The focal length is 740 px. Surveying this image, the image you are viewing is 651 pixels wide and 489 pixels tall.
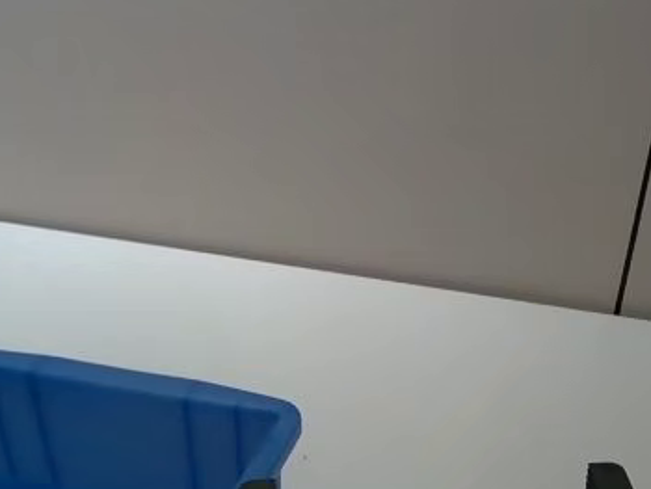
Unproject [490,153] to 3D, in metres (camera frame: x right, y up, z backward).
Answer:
(0.119, 0.065, -0.522)

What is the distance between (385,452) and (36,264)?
0.338 meters

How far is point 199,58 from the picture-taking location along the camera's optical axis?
0.564m

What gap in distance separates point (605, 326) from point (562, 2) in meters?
0.225

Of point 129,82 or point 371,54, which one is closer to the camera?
point 371,54

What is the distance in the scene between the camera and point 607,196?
507mm

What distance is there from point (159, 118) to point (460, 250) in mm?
254

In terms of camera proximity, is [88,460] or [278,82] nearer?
[88,460]

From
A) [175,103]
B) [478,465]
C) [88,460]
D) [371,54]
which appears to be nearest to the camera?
[88,460]

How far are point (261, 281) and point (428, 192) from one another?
145 mm

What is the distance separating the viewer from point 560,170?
1.673 ft

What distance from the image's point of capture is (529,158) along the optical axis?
0.514 m

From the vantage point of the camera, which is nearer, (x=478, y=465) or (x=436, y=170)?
(x=478, y=465)

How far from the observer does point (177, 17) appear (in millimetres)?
557

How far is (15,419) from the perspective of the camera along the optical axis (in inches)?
13.85

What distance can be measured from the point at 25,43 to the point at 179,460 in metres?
0.403

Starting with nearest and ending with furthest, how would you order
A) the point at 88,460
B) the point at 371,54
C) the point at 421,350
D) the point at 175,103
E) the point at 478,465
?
the point at 88,460
the point at 478,465
the point at 421,350
the point at 371,54
the point at 175,103

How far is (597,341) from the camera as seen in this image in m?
0.494

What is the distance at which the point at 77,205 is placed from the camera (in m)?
0.649

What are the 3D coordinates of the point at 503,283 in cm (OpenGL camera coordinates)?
(13.8, -3.0, -55.7)

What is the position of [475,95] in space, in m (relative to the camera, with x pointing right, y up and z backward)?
(0.105, 0.103, -0.510)

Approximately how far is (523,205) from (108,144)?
1.088 feet

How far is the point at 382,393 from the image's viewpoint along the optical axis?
0.442m
